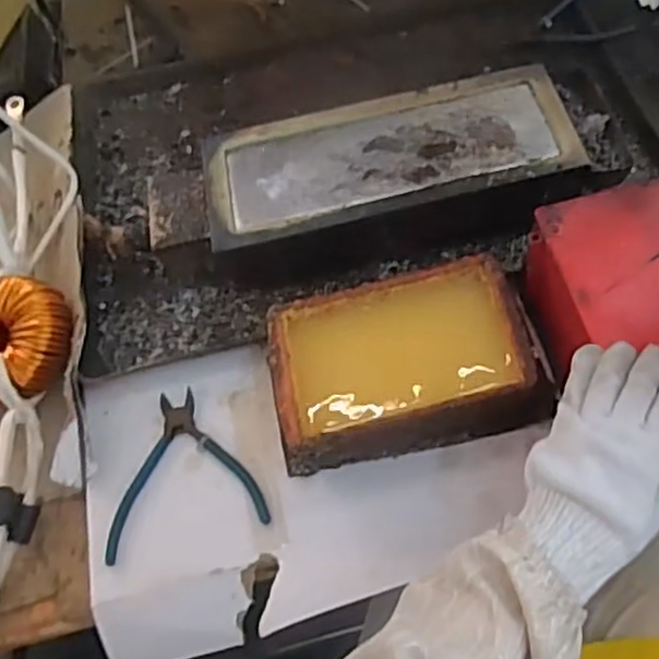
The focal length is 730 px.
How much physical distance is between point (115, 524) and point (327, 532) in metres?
0.173

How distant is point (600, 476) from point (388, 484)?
0.225 m

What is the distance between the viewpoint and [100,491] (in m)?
0.644

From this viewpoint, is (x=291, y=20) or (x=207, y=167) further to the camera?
(x=291, y=20)

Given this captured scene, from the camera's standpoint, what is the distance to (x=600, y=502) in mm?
401

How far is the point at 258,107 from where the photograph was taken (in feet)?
2.789

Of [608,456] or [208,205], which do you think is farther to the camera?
[208,205]

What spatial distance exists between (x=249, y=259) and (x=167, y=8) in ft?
1.559

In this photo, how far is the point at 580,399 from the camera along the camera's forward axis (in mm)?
461

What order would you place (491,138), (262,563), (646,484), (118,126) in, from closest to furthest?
1. (646,484)
2. (262,563)
3. (491,138)
4. (118,126)

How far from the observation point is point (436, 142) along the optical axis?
66.7cm

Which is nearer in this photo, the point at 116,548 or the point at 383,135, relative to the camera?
the point at 116,548

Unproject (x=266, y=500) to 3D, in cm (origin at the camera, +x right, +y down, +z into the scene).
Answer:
(-4.6, 13.8, 60.8)

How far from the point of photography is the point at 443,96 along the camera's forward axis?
692 millimetres

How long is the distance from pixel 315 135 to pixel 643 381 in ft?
1.301

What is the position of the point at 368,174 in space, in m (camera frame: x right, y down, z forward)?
(0.038, -0.142, 0.658)

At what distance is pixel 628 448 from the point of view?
0.413m

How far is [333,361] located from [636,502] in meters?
0.292

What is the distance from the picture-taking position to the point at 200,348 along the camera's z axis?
2.254ft

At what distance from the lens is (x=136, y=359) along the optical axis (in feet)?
2.326

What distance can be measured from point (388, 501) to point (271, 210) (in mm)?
276

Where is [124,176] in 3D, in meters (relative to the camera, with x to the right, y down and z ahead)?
(-0.214, -0.167, 0.831)

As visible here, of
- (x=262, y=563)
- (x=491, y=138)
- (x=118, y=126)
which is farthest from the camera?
(x=118, y=126)
